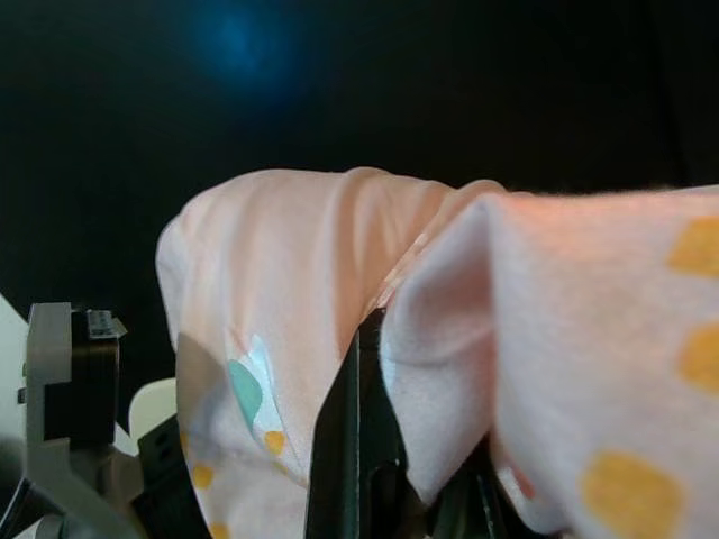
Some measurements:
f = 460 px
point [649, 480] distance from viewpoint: 7 cm
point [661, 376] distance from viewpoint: 7 cm
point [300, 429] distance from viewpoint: 11 cm
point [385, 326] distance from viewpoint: 7 cm
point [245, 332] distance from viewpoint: 13 cm
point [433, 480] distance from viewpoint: 7 cm
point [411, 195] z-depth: 14 cm
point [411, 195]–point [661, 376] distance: 8 cm
